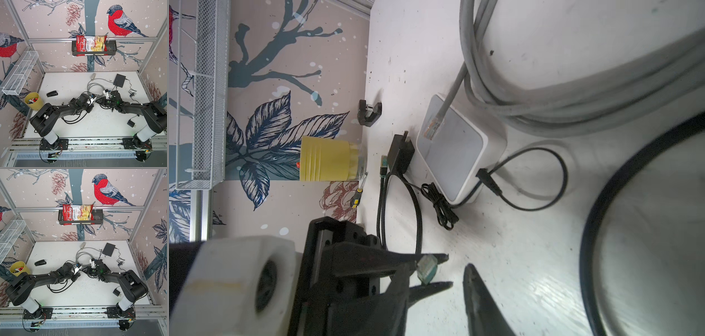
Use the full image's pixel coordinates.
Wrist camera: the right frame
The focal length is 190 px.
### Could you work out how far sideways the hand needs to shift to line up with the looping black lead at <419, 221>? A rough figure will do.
0.02 meters to the left.

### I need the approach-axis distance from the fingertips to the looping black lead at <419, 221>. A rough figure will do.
Around 0.14 meters.

